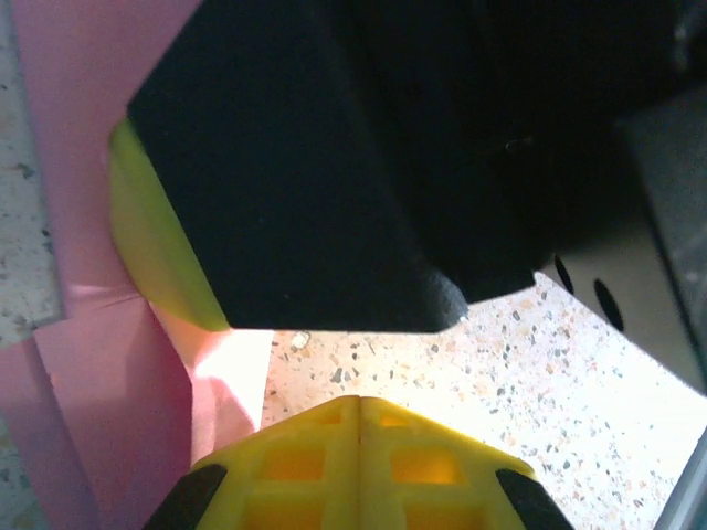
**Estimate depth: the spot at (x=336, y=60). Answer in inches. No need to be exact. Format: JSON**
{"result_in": 2}

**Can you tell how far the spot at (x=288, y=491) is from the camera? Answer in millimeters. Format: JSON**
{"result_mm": 59}

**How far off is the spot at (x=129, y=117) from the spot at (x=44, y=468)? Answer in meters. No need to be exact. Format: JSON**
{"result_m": 0.07}

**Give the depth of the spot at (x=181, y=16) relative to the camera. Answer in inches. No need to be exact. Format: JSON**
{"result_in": 4}

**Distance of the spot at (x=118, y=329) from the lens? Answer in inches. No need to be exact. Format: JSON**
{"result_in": 4}

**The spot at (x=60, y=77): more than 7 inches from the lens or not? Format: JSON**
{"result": false}

